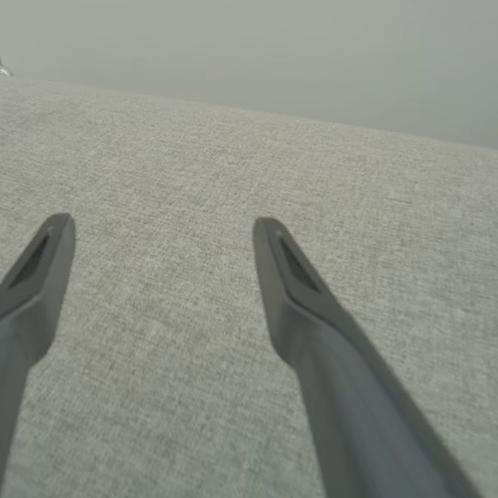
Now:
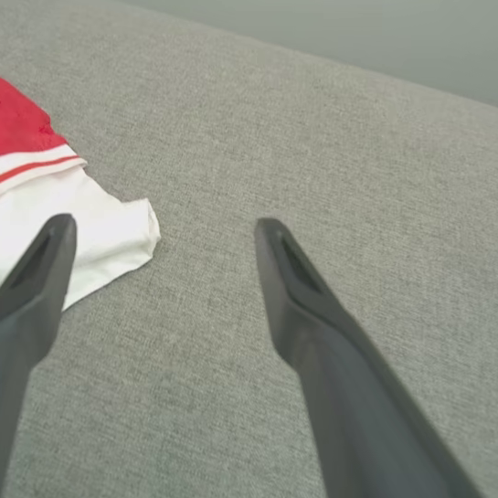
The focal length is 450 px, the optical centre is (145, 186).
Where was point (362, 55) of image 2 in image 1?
out of view
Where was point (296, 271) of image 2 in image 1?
on the gripper
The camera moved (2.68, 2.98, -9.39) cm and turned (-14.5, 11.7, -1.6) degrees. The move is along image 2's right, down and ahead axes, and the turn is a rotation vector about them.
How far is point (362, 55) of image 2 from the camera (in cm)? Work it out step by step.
In image 1: out of view, so can't triangulate
Depth by eye ~ 50.0 cm
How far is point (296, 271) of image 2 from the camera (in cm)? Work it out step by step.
In image 1: it moves with the camera, so can't triangulate
Depth by eye ~ 8.9 cm
